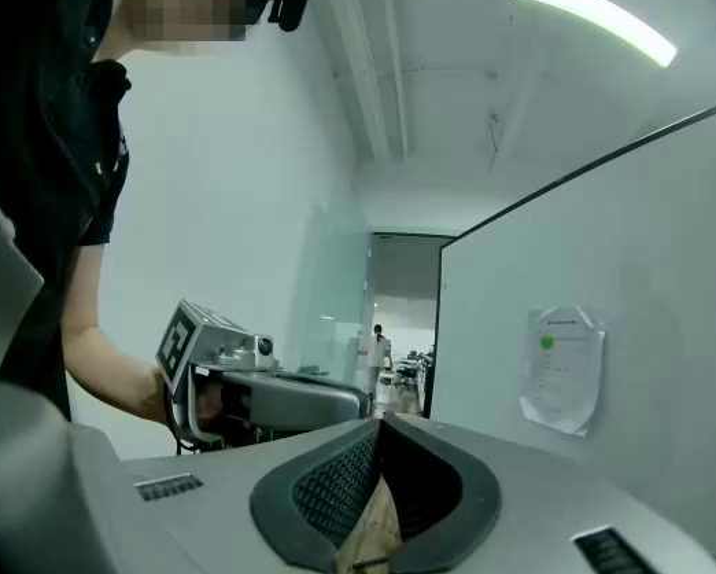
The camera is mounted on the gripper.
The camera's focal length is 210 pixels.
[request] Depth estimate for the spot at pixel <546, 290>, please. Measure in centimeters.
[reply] 41.0 centimeters
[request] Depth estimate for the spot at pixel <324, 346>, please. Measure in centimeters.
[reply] 130.1 centimeters
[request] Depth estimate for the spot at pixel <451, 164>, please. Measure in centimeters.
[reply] 219.8 centimeters
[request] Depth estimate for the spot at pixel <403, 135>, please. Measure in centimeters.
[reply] 209.4 centimeters
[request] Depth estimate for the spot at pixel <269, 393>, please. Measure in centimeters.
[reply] 10.7 centimeters
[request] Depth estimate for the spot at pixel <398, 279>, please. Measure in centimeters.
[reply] 295.3 centimeters
